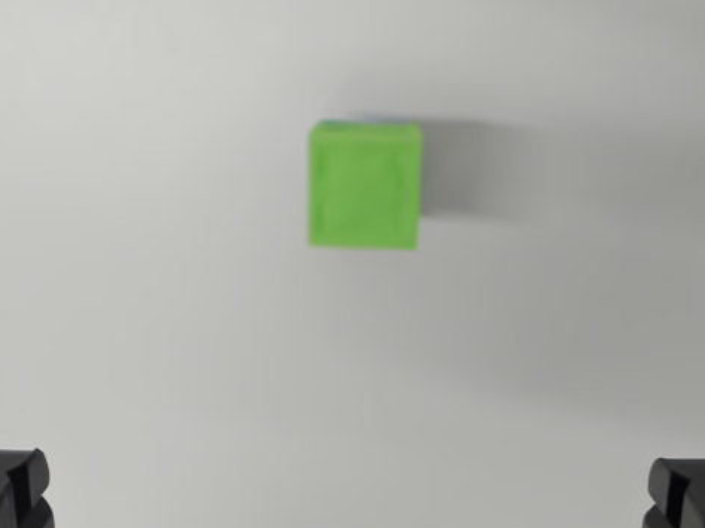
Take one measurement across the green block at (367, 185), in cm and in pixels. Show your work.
Physical size ≈ 5.2 cm
Opposite edges: (310, 184), (420, 187)
Size in the image = √((420 - 310)² + (187 - 184)²) = 110 px
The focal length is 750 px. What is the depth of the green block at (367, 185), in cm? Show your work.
Depth = focal length × physical size / size in the image = 750 × 5.2 / 110 = 35.5 cm
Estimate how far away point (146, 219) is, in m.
0.473
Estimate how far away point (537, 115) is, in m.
0.452
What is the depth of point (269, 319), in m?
0.490
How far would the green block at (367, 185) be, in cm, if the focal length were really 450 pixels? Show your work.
Depth = focal length × physical size / size in the image = 450 × 5.2 / 110 = 21.3 cm
